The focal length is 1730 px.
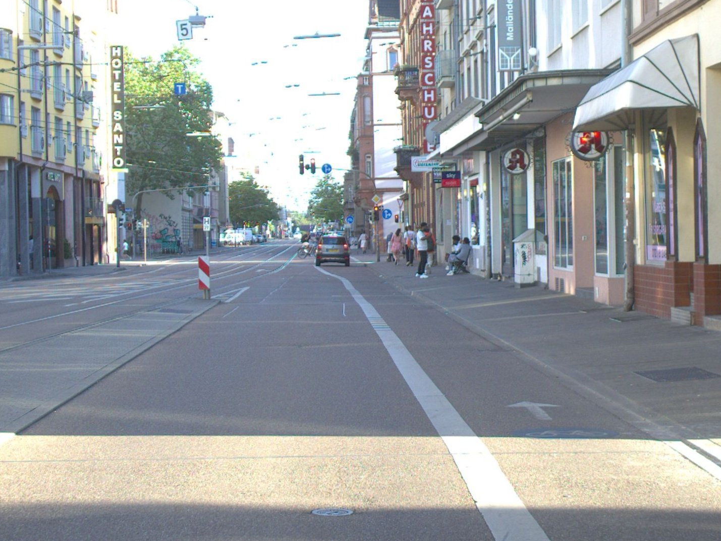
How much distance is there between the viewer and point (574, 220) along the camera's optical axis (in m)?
35.2

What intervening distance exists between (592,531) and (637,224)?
21.1 metres

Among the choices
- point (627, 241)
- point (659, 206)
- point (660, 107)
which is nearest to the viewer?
point (660, 107)

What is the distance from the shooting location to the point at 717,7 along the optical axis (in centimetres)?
2154

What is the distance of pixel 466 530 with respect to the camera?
868 cm

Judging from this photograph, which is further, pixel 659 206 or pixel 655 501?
pixel 659 206

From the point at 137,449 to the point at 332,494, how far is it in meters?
2.43

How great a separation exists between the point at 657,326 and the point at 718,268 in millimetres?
2224

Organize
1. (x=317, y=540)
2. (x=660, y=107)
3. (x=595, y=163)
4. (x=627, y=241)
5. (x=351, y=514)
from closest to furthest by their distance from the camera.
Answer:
(x=317, y=540) → (x=351, y=514) → (x=660, y=107) → (x=627, y=241) → (x=595, y=163)

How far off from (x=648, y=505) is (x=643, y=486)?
65 cm

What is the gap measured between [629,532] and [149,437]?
495 centimetres

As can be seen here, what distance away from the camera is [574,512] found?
9244 millimetres

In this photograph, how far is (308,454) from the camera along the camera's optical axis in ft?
38.0

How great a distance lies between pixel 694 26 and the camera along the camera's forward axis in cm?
2313

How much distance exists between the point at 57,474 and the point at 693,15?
14327 millimetres

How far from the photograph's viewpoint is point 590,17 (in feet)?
108

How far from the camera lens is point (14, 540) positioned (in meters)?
8.46

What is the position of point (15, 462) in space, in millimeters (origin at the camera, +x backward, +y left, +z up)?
(-11346, 2262, -1249)

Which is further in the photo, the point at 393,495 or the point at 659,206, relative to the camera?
the point at 659,206

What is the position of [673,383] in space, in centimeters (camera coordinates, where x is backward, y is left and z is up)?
(-1628, -295, -106)

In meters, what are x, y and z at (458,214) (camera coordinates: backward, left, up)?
(-68.93, -3.90, 2.24)

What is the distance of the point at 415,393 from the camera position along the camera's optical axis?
52.4ft
